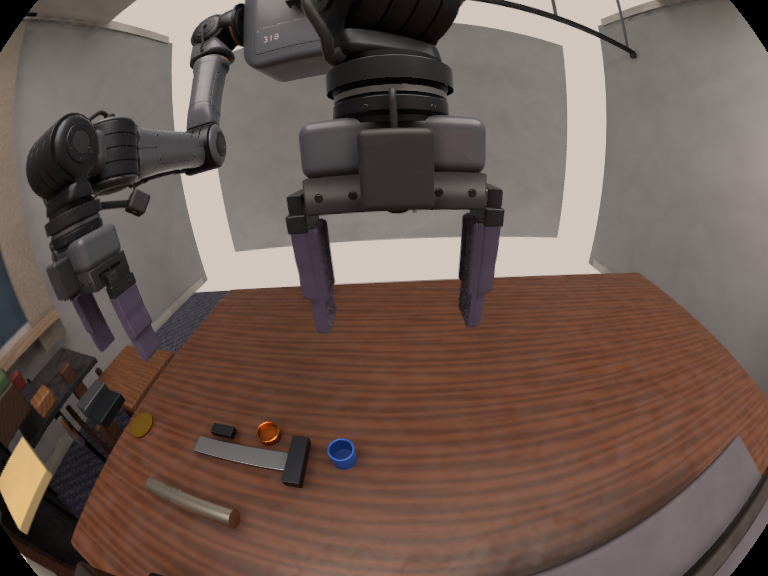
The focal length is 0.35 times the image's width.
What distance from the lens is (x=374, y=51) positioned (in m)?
0.092

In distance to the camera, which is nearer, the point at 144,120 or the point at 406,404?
the point at 406,404

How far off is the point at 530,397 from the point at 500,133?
3.396 m

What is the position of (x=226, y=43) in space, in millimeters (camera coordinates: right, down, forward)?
(-376, -583, 379)

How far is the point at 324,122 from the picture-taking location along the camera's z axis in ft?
0.371

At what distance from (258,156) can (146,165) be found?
340.1 cm

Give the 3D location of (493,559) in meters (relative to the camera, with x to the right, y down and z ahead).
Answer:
(0.138, 0.343, 0.198)

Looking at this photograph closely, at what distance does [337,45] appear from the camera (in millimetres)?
95

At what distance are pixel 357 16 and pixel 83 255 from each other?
26.3 centimetres

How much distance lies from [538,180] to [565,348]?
3.413 meters

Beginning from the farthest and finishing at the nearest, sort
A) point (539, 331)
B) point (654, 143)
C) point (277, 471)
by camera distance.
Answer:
point (654, 143) > point (539, 331) > point (277, 471)

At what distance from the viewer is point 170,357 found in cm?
92.7

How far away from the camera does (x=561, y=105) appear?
2502mm

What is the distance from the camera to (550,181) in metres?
3.045

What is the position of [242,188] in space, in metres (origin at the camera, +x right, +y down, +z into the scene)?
(-1.906, -1.340, 3.149)

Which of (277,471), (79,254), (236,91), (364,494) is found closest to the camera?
(79,254)

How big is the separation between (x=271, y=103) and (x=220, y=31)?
3.032 metres

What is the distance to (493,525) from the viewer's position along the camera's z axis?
243mm

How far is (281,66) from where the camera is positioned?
420 mm

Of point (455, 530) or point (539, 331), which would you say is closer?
point (455, 530)

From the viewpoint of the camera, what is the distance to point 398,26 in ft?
0.306

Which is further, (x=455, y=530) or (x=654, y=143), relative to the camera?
(x=654, y=143)

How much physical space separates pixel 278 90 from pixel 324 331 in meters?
3.631
